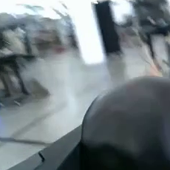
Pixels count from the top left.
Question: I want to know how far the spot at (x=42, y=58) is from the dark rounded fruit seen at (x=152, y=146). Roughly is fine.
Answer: Approx. 6.3 meters

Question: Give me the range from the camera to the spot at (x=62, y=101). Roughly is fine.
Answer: Approx. 4.3 meters

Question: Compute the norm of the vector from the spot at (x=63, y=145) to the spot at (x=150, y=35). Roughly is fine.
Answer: Approx. 3.5 meters

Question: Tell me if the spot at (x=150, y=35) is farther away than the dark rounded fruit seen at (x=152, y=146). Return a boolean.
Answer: True

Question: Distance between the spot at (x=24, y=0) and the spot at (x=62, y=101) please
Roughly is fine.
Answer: Approx. 2.8 meters

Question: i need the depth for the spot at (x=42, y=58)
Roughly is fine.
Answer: Approx. 6.3 meters

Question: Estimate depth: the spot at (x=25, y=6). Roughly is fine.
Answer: Approx. 5.8 meters

